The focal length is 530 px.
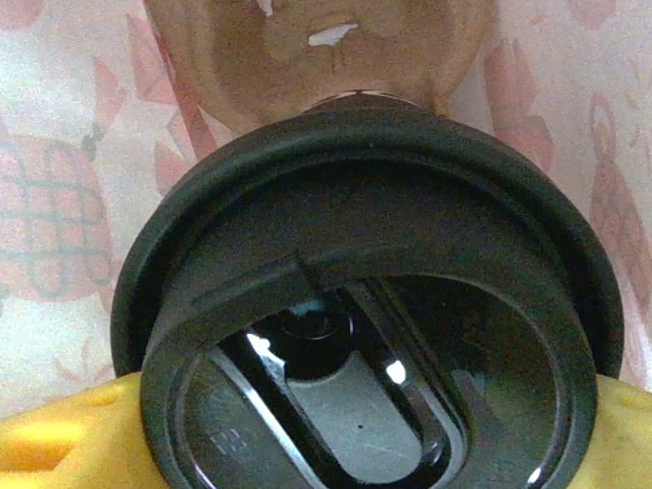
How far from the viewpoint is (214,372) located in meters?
0.078

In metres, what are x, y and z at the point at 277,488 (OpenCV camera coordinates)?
(-0.008, 0.040, 0.088)

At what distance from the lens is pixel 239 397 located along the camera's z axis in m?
0.080

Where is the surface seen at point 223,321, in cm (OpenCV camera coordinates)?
(-1.3, 1.0, 7.1)

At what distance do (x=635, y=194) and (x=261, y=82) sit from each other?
5.94 inches

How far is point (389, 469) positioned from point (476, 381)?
0.021 metres

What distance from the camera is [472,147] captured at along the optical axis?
7.5 cm

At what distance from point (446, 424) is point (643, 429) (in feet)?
0.089

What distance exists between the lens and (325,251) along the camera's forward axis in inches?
2.62

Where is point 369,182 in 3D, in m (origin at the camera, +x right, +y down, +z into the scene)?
(0.006, -0.009, 0.076)

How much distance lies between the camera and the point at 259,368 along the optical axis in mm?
79

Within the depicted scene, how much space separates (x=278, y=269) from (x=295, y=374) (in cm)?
2.0

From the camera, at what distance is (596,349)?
9.1 centimetres

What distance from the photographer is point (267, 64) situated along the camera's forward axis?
0.214 m

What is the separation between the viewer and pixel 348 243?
0.067 meters

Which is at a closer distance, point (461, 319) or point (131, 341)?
point (461, 319)

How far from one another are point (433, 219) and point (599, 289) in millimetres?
36

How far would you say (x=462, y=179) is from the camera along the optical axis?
0.077 meters

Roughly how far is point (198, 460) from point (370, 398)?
0.030 m

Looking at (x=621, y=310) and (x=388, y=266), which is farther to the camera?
(x=621, y=310)

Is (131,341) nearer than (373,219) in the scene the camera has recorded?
No
